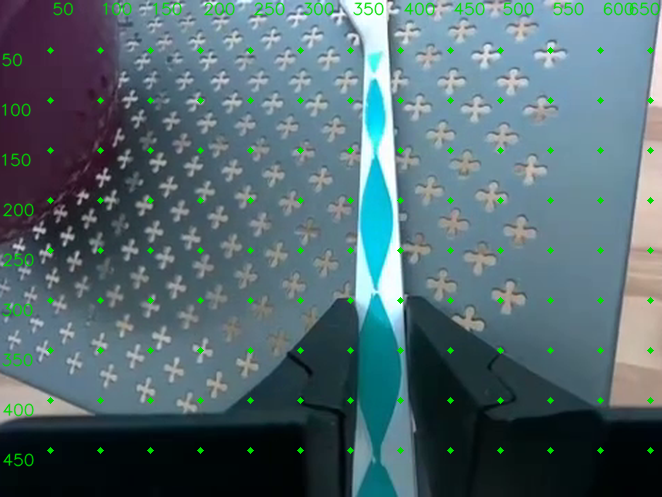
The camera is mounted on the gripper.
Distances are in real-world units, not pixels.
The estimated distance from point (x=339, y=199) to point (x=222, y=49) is 0.072m.
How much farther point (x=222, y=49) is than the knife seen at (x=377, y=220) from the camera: 0.040m.
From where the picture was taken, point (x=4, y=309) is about 0.168m away.
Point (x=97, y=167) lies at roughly 0.158m from the camera.
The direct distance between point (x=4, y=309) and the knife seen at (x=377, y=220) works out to 0.146m.
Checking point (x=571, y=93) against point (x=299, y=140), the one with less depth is point (x=571, y=93).
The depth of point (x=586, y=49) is 0.109m.
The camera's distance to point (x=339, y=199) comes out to 0.121m.
